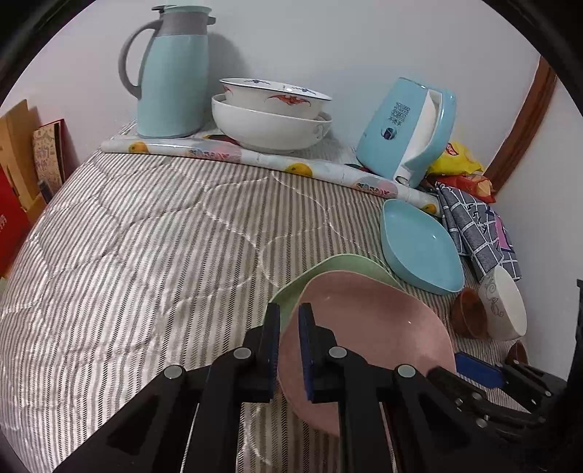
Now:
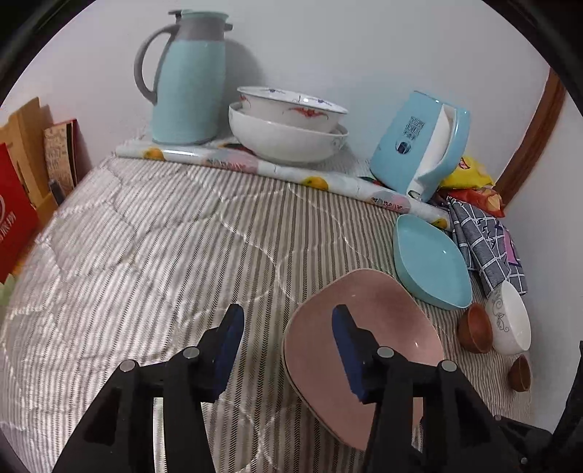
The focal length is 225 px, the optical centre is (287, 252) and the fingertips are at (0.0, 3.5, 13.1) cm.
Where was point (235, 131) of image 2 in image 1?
[218, 121]
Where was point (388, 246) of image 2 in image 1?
[375, 231]
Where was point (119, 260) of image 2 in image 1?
[104, 252]
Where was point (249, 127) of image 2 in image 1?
[231, 117]
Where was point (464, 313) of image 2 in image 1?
[457, 298]
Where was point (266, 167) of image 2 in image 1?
[250, 156]
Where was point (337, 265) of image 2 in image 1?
[321, 250]
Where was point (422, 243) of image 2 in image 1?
[411, 228]
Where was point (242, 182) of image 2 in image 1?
[226, 172]
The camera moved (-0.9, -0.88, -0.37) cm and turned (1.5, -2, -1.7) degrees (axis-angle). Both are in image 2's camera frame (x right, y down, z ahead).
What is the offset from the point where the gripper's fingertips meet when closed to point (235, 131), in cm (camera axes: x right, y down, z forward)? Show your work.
Same point in image 1: (218, 121)
Lens distortion: too large to triangulate
Depth by eye ≈ 27.6 cm
Right of the camera ≈ -7.3 cm
Down from the camera ≈ -17.1 cm
Offset = (right, down, depth) - fingertips = (-7.3, -17.1, 27.6) - (0.0, 3.5, 13.1) = (-7.3, -20.6, 14.5) cm
Is that point where the fingertips would close? no
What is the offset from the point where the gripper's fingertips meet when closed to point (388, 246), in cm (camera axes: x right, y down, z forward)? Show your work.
Same point in image 1: (375, 231)
Lens distortion: small
Corrected for the turn = (375, 231) rotated by (-1.5, 2, 1.7) degrees = (385, 239)
Disparity in y = 239 - 246 = -7 px, too small to triangulate
Depth by eye ≈ 28.1 cm
Right of the camera ≈ 13.6 cm
Down from the camera ≈ -0.8 cm
Offset = (right, down, depth) - fingertips = (13.6, -0.8, 28.1) - (0.0, 3.5, 13.1) = (13.6, -4.3, 15.0) cm
Is that point where the fingertips would close? no
